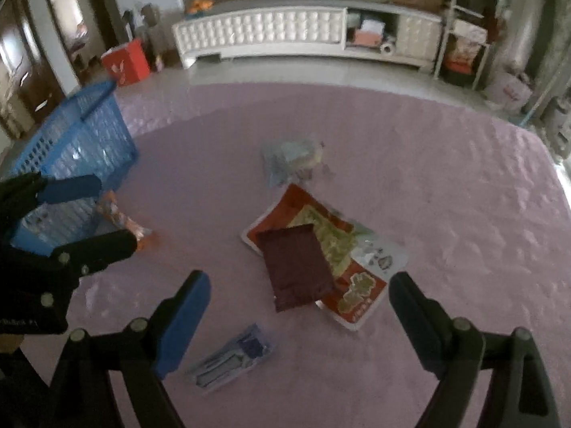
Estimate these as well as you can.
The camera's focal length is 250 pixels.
**When swapping the small orange packet near (121, 217) and the dark maroon packet near (296, 268), which object travels toward the left of the frame: the dark maroon packet near (296, 268) or the small orange packet near (121, 217)? Return JSON.**
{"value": "the dark maroon packet"}

**With the camera held level facing south, which way from centre lies the red box near (125, 62), west or east? Return JSON.**
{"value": "east"}

**If the red box near (125, 62) were slid sideways to the nearer side edge of the photo, which edge would it reach, right or left? Return JSON.**
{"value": "left"}

**Suppose the image is cut down the middle and the two halves trade places. Would the small orange packet near (121, 217) then sit in the right-hand half? Return JSON.**
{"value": "yes"}

